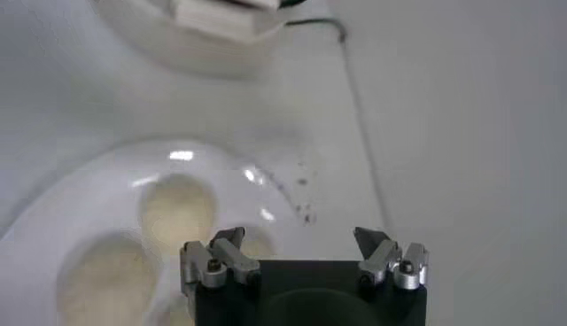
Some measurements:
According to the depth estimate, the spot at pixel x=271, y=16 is 0.378 metres from the camera.
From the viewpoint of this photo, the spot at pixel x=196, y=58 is 0.367 metres away.
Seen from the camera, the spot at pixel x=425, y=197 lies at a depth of 0.444 metres.
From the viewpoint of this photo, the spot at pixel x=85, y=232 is 0.285 metres away.
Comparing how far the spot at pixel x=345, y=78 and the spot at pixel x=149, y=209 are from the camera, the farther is the spot at pixel x=345, y=78.
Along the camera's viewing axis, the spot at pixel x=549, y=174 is 0.310 metres out.
